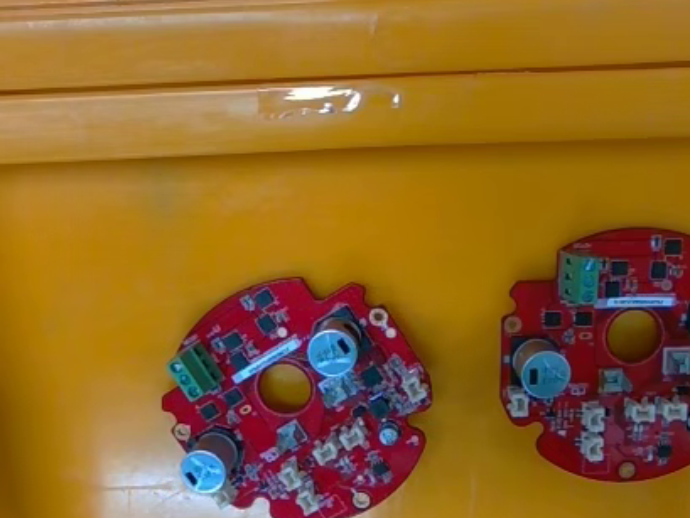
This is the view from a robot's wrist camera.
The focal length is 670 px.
What gripper opening do I need for the green connector @ (194, 372)?
14 mm
Which of these two is further from the camera: the green connector @ (194, 372), the yellow bin?
a) the yellow bin
b) the green connector
b
